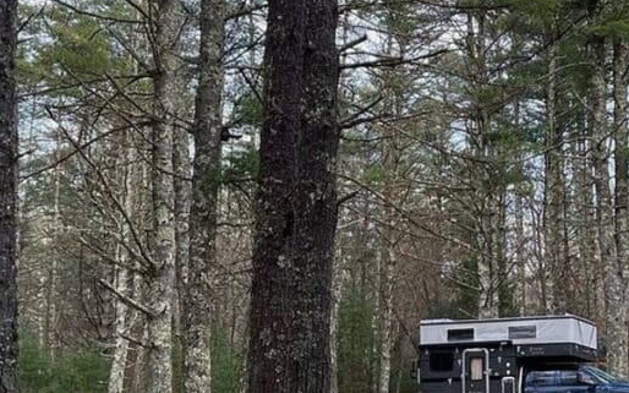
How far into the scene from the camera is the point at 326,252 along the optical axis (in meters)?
5.26

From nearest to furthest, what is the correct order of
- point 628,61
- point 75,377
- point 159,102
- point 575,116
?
point 75,377, point 159,102, point 628,61, point 575,116

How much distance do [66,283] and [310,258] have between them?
33.2m

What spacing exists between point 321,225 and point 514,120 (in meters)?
18.5

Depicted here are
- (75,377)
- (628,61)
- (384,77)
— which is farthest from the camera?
(628,61)

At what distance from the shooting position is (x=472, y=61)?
1845 cm

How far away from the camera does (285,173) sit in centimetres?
508

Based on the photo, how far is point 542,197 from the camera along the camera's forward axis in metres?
28.2

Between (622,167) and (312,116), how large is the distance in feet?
54.2

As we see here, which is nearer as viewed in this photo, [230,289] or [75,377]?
[75,377]

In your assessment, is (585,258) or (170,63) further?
(585,258)

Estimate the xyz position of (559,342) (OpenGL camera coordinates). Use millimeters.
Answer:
(4446, -2647, -14571)

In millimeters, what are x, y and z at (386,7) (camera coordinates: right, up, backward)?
(942, 2449, -10830)

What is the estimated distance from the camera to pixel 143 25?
1223 centimetres

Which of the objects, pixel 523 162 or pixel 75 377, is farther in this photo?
pixel 523 162

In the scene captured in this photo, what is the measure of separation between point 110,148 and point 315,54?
71.3 feet

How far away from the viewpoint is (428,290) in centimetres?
3349

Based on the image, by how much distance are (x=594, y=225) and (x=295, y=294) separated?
62.5ft

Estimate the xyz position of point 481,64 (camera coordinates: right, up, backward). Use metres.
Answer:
(3.85, 3.05, -18.88)

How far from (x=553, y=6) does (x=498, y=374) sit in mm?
6694

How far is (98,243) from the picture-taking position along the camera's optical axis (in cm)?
2401

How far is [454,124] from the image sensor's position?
19.3 m

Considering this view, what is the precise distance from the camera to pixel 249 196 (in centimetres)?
1019
